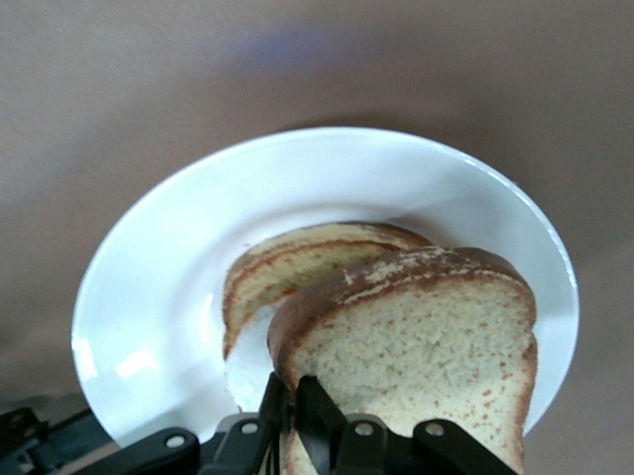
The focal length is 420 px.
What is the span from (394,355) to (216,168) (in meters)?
0.092

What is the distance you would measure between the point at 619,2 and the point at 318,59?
0.384 ft

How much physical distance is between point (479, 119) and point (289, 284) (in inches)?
4.15

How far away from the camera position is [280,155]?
149mm

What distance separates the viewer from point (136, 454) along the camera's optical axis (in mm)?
105

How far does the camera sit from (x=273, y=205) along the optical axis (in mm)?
170

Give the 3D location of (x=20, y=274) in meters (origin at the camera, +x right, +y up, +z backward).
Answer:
(-0.140, -0.018, -0.200)

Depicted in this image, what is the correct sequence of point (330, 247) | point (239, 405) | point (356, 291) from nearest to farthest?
1. point (356, 291)
2. point (330, 247)
3. point (239, 405)

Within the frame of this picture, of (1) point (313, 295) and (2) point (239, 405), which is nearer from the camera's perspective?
(1) point (313, 295)

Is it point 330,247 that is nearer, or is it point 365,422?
point 365,422

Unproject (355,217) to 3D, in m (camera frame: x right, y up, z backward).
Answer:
(0.017, 0.009, -0.180)

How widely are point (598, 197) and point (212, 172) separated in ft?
0.576

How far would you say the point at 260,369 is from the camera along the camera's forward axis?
0.181 meters

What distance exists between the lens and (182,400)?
208 mm

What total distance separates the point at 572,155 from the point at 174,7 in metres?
0.175

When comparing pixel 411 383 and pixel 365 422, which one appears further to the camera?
pixel 411 383

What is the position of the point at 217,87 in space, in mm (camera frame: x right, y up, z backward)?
(-39, 59, -167)

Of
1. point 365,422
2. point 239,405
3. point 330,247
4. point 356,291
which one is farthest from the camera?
point 239,405

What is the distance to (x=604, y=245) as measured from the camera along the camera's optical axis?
205mm

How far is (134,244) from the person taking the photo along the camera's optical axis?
162 millimetres

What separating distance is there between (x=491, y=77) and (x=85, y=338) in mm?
196

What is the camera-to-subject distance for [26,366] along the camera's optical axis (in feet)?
0.736

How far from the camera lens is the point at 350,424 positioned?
4.49 inches
